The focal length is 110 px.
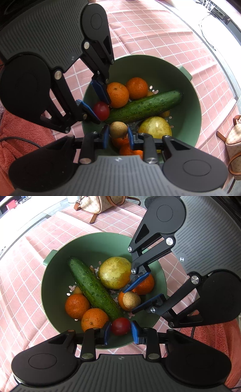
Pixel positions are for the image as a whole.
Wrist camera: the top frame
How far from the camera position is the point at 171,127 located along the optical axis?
21.6cm

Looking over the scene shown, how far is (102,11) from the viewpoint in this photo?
8.8cm

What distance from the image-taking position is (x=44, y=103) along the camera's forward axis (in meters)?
0.072

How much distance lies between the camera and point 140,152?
14.8 centimetres

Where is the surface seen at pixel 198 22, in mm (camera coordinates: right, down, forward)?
(1080, -1076, 966)

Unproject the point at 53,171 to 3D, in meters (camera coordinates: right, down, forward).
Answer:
(-0.032, 0.034, 0.040)

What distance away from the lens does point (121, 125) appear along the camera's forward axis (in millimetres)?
142

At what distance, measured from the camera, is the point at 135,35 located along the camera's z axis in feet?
0.978

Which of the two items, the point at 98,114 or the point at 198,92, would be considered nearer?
the point at 98,114

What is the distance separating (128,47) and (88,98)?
7.70 inches

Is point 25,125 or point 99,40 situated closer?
point 99,40

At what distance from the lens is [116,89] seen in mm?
186

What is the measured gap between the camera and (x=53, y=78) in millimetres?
75

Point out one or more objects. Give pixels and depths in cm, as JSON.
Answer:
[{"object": "tomato", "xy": [101, 110], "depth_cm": 16.4}, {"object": "potato", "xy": [118, 129], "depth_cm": 14.0}, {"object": "cucumber", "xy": [144, 105], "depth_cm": 19.0}]

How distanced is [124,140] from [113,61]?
0.123m

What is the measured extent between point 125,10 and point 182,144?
0.488 meters

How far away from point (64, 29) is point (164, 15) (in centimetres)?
49.9

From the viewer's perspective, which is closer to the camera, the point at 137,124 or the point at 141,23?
the point at 137,124
